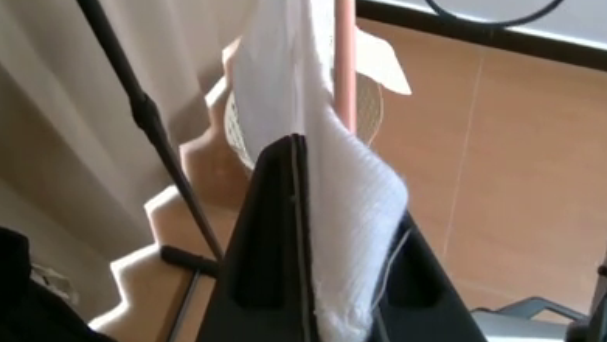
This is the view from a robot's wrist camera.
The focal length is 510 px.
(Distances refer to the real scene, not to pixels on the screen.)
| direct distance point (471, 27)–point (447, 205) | 2 feet |
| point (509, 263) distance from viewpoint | 4 feet |
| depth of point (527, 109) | 5 feet |
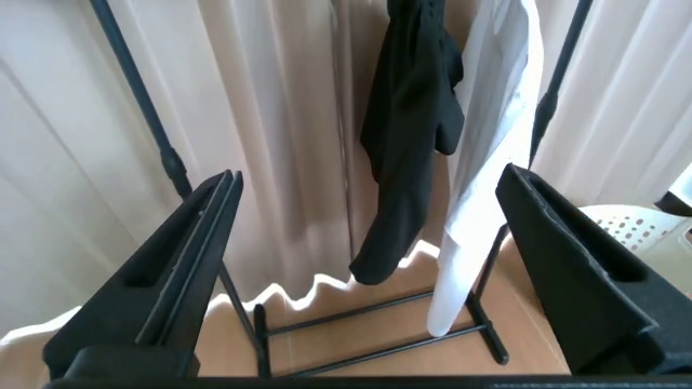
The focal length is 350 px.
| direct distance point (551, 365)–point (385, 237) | 3 feet |
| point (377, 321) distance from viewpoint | 4 feet |
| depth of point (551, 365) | 4 feet |
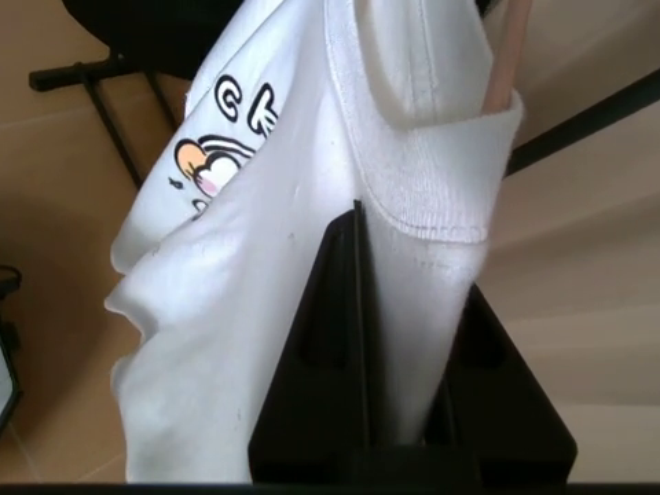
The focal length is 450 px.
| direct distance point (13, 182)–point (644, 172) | 4 feet |
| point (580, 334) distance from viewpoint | 2 feet |
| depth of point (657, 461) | 2 feet |
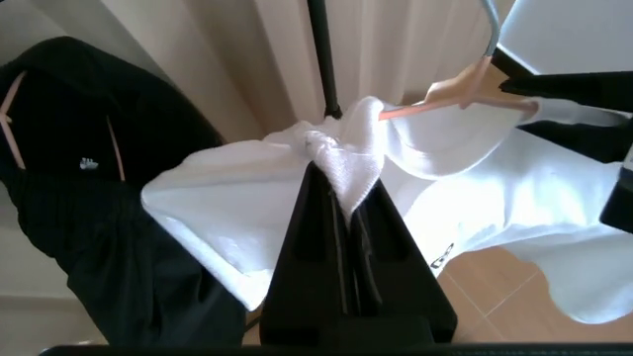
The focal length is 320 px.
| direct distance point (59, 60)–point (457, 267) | 4 feet |
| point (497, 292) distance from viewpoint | 4 feet |
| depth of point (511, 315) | 3 feet |
